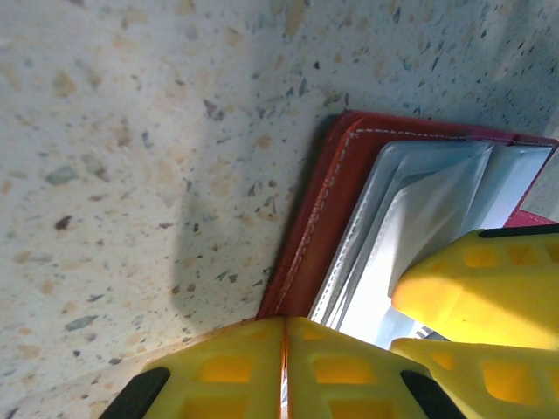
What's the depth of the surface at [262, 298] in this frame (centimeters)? It's about 8.5 centimeters away.
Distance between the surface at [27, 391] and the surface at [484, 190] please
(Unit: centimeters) It's about 14.7 centimeters.
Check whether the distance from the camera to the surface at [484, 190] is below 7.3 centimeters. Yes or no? No
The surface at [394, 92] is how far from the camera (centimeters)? 7.5 centimeters from the camera.
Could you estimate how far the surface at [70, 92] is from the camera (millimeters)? I'd estimate 38 millimeters.
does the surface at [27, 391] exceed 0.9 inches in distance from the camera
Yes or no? Yes
